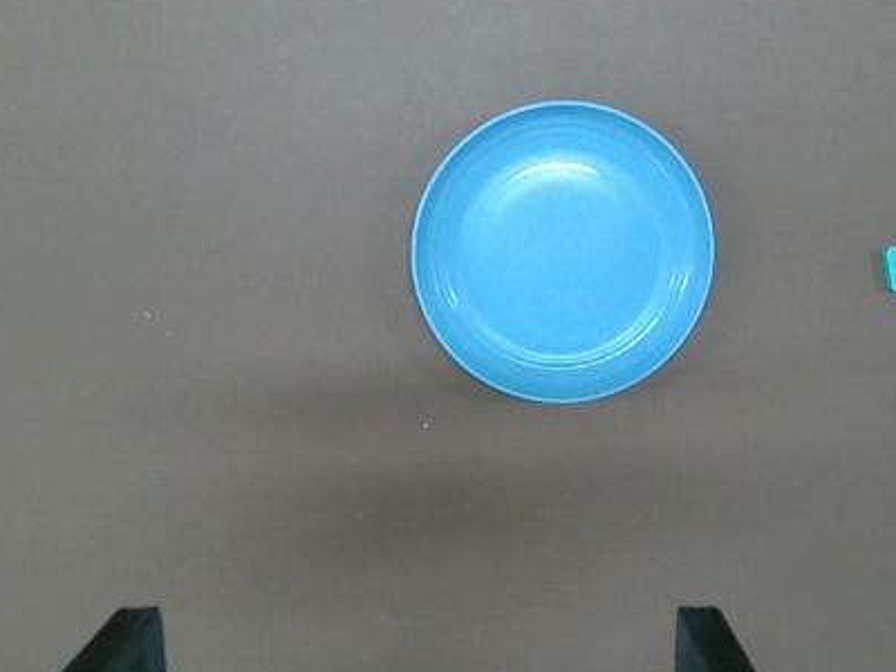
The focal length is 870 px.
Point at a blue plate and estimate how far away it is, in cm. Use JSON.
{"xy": [563, 243], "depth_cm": 58.1}
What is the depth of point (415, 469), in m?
0.61
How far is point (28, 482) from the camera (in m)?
0.61
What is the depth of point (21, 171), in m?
0.58
